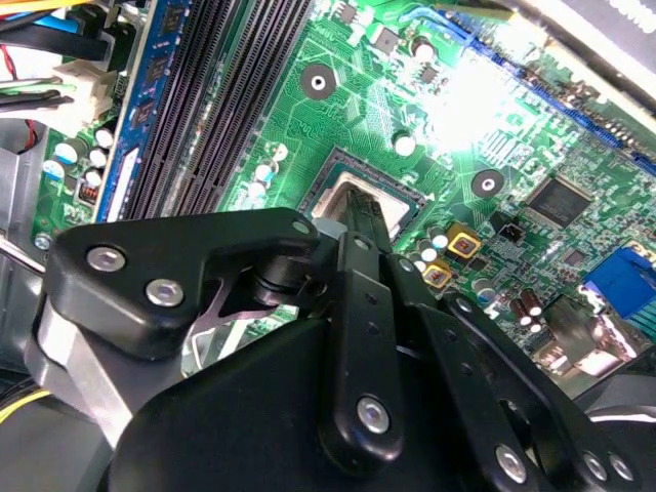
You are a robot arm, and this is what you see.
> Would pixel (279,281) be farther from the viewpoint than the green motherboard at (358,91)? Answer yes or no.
no
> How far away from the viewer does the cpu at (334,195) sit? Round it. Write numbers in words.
sixteen centimetres
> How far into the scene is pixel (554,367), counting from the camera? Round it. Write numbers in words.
twenty centimetres
